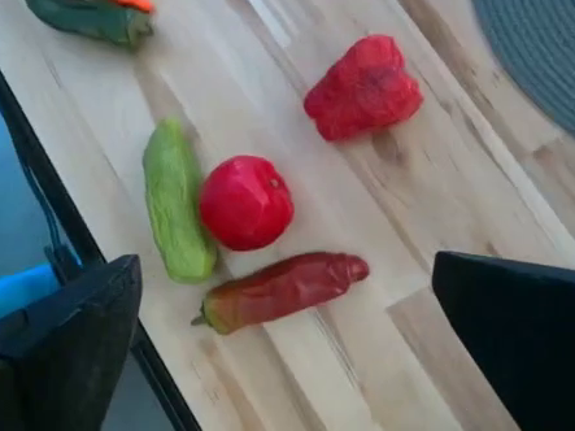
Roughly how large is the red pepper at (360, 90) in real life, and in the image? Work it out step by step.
Actual size ≈ 6.6 cm
Edges: (311, 118), (405, 67)
Apparent size = √((405 - 311)² + (118 - 67)²) = 107 px
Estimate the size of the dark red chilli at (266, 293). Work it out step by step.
Actual size ≈ 12.9 cm
Edges: (199, 315), (365, 261)
Apparent size = √((365 - 199)² + (315 - 261)²) = 175 px
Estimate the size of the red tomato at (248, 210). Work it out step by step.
Actual size ≈ 6.5 cm
Edges: (218, 164), (271, 243)
Apparent size = √((271 - 218)² + (243 - 164)²) = 95 px
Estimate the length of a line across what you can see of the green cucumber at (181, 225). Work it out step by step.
Actual size ≈ 12.6 cm
Edges: (159, 123), (194, 284)
Apparent size = √((194 - 159)² + (284 - 123)²) = 165 px
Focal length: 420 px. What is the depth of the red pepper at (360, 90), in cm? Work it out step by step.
Depth = focal length × actual size / apparent size = 420 × 6.6 / 107 = 25.9 cm
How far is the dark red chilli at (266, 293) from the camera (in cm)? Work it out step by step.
Depth = focal length × actual size / apparent size = 420 × 12.9 / 175 = 31.0 cm
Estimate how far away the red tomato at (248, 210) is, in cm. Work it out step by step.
Depth = focal length × actual size / apparent size = 420 × 6.5 / 95 = 28.7 cm
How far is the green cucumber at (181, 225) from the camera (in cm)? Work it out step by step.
Depth = focal length × actual size / apparent size = 420 × 12.6 / 165 = 32.1 cm
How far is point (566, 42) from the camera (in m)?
0.279
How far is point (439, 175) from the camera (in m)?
0.302
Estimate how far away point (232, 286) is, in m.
0.319
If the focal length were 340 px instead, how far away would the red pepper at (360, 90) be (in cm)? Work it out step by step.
Depth = focal length × actual size / apparent size = 340 × 6.6 / 107 = 21.0 cm
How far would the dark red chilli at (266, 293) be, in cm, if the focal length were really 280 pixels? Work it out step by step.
Depth = focal length × actual size / apparent size = 280 × 12.9 / 175 = 20.6 cm
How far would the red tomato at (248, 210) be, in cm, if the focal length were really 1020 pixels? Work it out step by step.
Depth = focal length × actual size / apparent size = 1020 × 6.5 / 95 = 69.8 cm
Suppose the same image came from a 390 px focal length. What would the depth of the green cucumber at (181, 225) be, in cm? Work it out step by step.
Depth = focal length × actual size / apparent size = 390 × 12.6 / 165 = 29.8 cm
